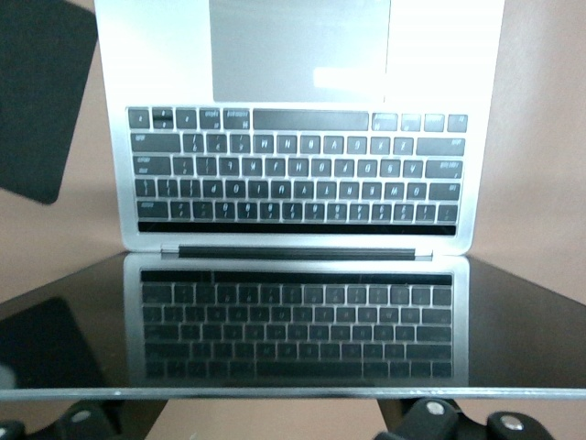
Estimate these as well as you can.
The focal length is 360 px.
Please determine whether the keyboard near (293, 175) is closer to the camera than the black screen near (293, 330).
No
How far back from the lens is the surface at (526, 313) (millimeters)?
189 millimeters
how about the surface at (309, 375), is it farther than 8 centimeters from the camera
Yes
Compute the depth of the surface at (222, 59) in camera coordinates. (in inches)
10.6 inches
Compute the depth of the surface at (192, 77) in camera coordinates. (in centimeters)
27.2 centimeters
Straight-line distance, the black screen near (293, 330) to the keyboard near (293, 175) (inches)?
5.7 inches
